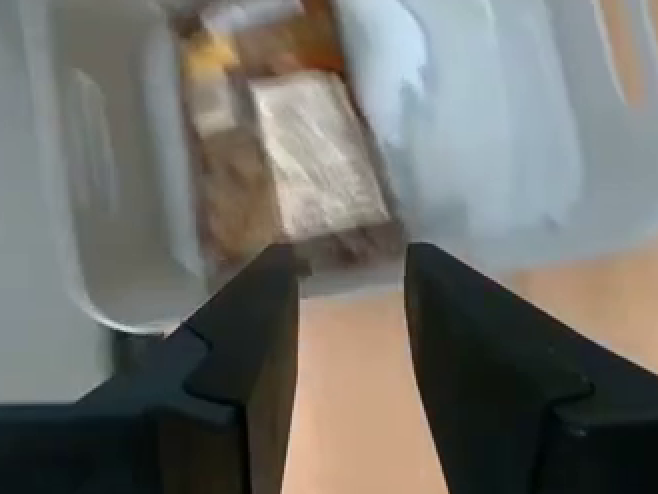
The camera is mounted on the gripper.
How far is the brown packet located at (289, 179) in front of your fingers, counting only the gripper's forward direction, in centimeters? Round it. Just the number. 14
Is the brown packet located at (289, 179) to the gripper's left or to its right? left
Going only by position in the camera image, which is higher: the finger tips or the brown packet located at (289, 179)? the brown packet located at (289, 179)
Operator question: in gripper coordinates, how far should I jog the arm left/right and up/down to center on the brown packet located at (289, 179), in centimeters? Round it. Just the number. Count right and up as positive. -1, -4
